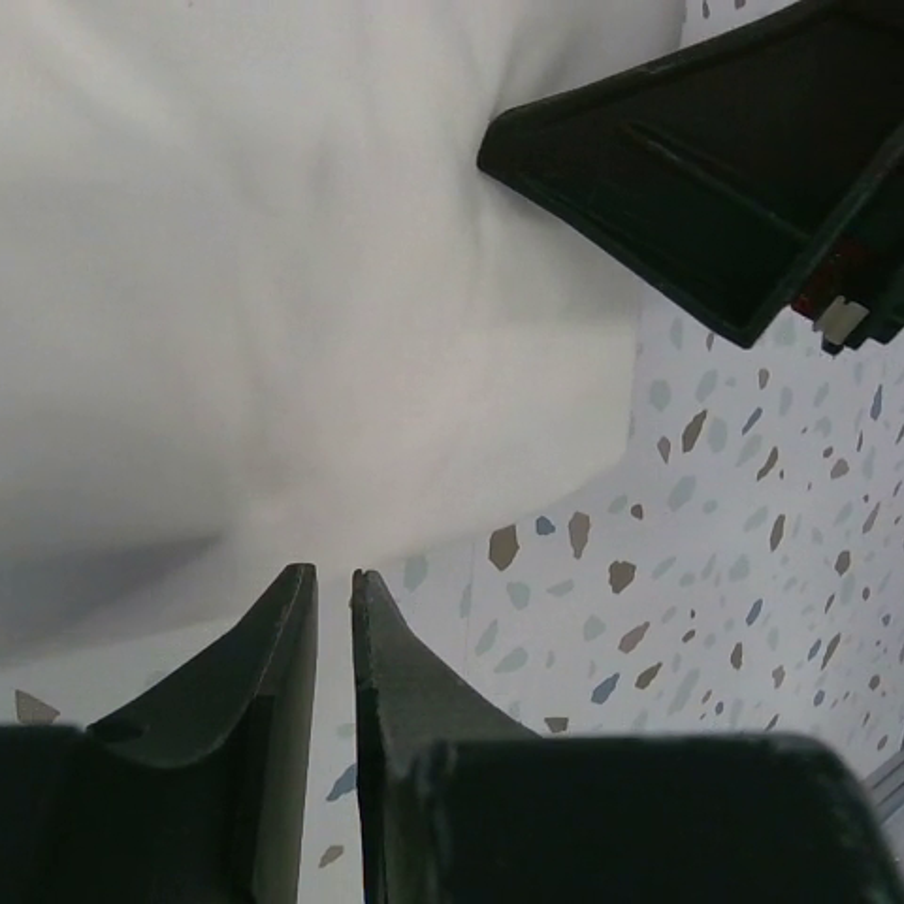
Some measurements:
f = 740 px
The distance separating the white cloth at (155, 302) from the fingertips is 7 cm.
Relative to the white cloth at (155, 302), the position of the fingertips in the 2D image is lower.
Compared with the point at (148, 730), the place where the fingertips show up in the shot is higher.
